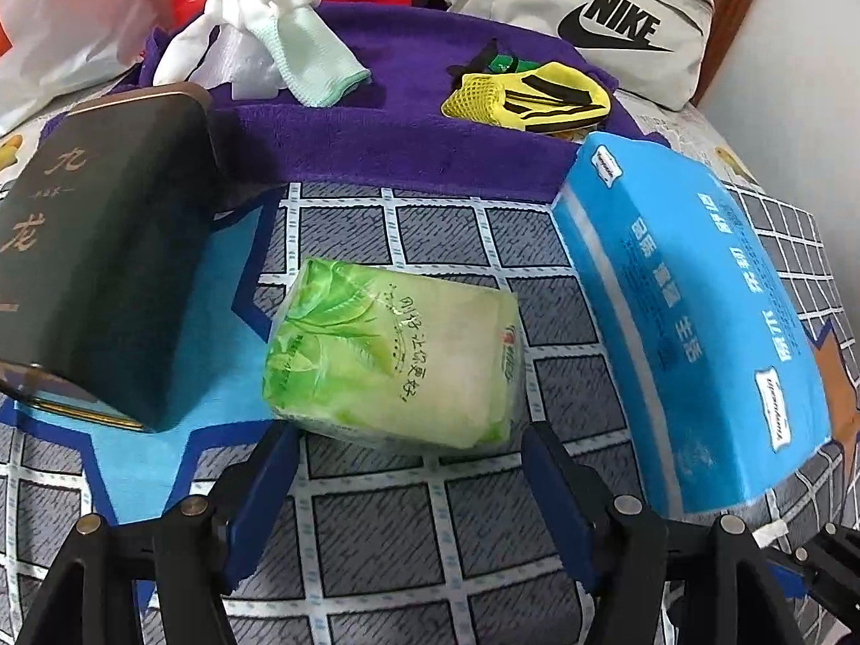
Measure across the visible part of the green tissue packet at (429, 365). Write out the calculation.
True size ≈ 7.8 cm
Opposite edges: (271, 337), (521, 382)
Apparent size = sqrt((521 - 271)^2 + (382 - 337)^2) = 254 px
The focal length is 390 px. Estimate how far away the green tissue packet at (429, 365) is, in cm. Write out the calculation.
Depth = focal length * true size / apparent size = 390 * 7.8 / 254 = 12.0 cm
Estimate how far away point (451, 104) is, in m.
0.20
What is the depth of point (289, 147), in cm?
15.5
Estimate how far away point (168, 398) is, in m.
0.12
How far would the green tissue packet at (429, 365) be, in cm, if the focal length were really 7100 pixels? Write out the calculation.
Depth = focal length * true size / apparent size = 7100 * 7.8 / 254 = 218.0 cm
